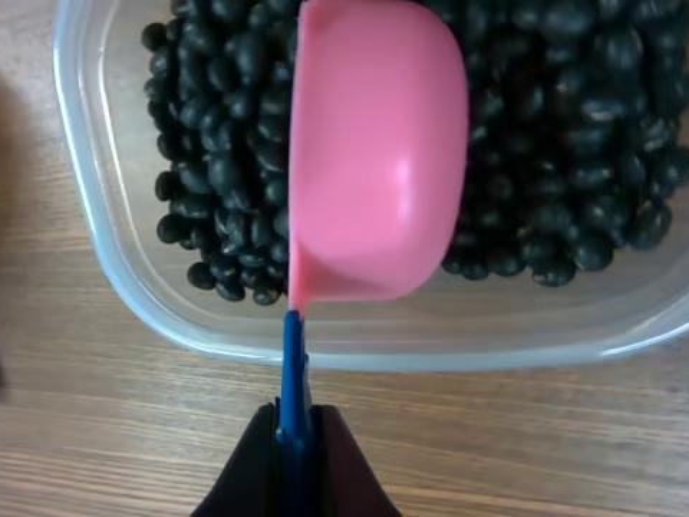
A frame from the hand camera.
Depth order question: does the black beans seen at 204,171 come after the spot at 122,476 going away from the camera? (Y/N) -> N.
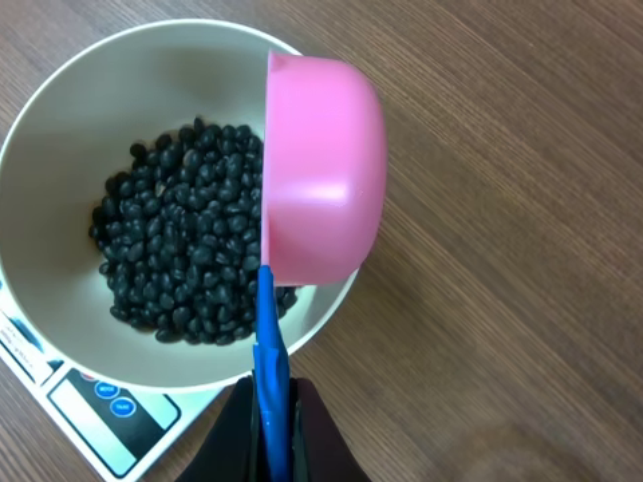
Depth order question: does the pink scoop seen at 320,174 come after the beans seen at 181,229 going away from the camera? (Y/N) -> N.
